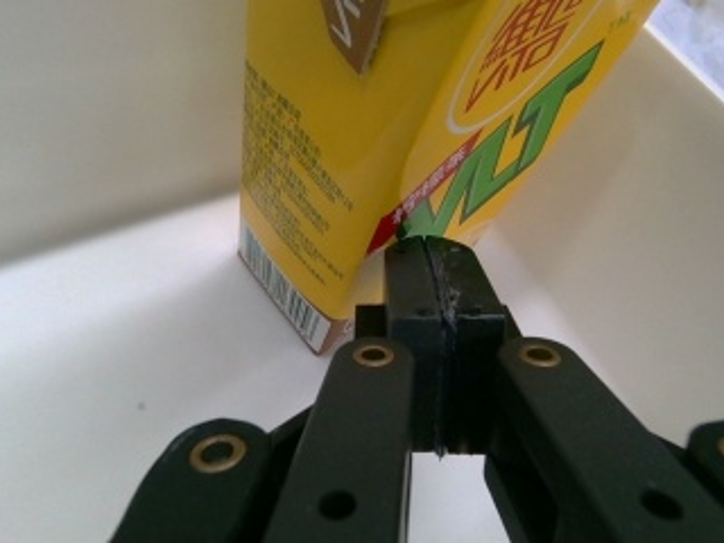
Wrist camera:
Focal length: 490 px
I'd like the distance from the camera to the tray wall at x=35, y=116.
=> Close to 11.0 centimeters.
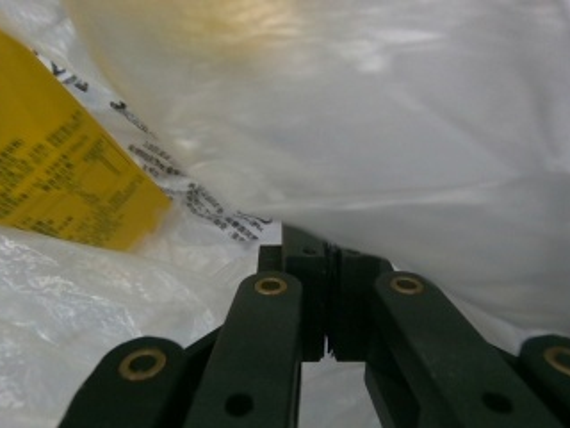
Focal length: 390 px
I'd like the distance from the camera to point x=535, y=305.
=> Close to 13.3 centimeters.
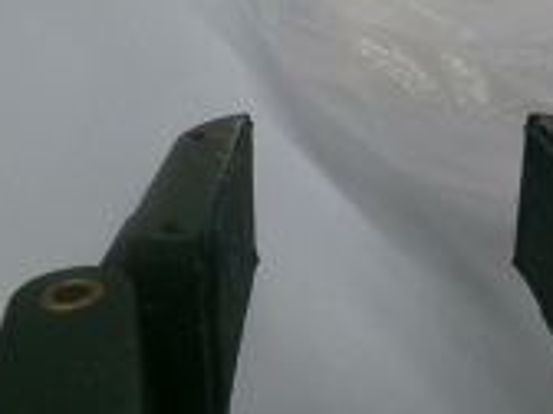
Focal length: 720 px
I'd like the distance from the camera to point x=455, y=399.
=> Close to 12.8 centimeters.
